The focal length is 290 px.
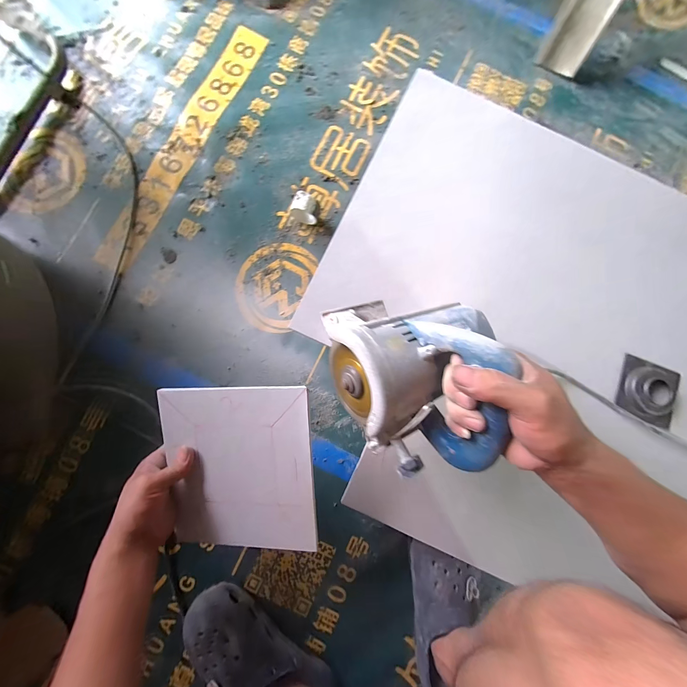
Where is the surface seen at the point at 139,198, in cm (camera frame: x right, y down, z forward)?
(-37.9, -27.0, 53.6)

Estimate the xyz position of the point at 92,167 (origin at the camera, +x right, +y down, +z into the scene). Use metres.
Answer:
(-0.468, -0.327, 0.538)

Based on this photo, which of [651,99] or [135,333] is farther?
[651,99]

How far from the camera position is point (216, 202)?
1.778ft

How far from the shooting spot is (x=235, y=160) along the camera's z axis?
1.819 feet

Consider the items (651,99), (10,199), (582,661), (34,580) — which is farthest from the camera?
(651,99)

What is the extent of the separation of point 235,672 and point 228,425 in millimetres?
346

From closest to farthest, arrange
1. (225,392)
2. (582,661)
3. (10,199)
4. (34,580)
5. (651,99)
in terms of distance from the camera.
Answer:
(582,661)
(225,392)
(34,580)
(10,199)
(651,99)

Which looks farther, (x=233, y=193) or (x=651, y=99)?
(x=651, y=99)

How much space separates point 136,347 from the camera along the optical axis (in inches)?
19.42

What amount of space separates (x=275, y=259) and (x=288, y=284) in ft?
0.179

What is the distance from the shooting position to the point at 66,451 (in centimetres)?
47.1

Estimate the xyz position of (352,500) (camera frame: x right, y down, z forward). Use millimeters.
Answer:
(14, 240, 440)

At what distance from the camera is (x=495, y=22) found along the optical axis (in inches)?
24.09

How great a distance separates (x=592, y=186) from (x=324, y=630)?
874 mm

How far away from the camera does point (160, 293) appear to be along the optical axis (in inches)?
20.49

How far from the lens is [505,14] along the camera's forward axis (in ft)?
2.008

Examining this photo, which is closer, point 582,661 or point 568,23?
point 582,661

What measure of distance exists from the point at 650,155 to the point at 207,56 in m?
0.933

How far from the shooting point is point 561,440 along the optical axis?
0.689ft

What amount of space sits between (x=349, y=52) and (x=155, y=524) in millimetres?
874

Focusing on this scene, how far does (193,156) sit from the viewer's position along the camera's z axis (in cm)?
54.8

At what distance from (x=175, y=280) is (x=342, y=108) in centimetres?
47.0
